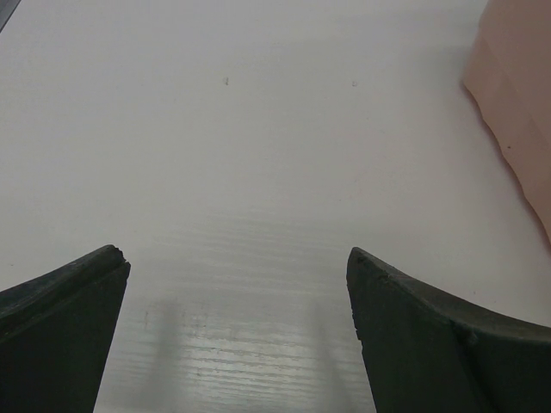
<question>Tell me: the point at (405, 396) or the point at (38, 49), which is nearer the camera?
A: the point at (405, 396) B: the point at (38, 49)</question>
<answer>A</answer>
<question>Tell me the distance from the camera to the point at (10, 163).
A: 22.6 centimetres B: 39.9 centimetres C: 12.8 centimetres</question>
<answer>A</answer>
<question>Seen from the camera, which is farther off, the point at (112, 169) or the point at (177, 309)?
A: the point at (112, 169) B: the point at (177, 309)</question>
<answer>A</answer>
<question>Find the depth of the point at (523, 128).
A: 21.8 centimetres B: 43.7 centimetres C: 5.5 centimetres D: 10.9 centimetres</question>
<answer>A</answer>
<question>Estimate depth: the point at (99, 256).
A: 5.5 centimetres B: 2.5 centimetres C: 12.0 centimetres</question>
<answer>C</answer>
